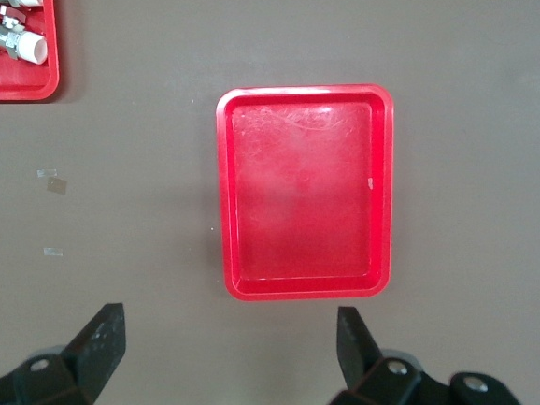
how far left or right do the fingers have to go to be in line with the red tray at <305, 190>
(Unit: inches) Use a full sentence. Measured sideways from the fingers, the position of the red tray at <305, 190> is 3.6 in right.
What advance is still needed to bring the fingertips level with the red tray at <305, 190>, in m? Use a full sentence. The approach depth from the fingertips to the red tray at <305, 190> is about 0.424 m.
